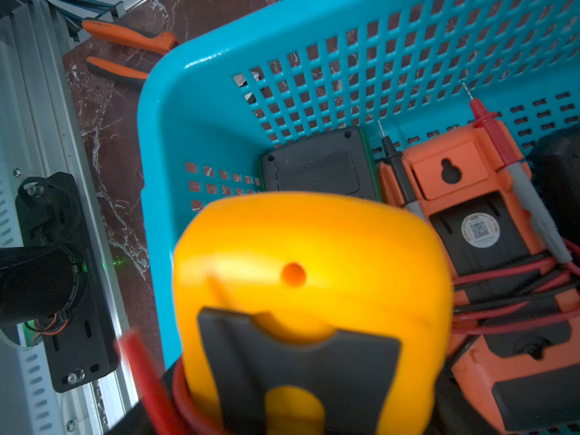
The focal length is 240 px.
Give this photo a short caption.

Multimeters in a blue plastic basket

Now determine: the orange multimeter at <485, 211> or the point at <311, 263>, which is farther from the camera? Reply in plain English.

Probably the orange multimeter.

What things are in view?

Basket, multimeters, test leads, pliers, metal rail

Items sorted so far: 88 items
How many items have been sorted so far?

So far, 88 items have been sorted.

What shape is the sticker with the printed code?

Round

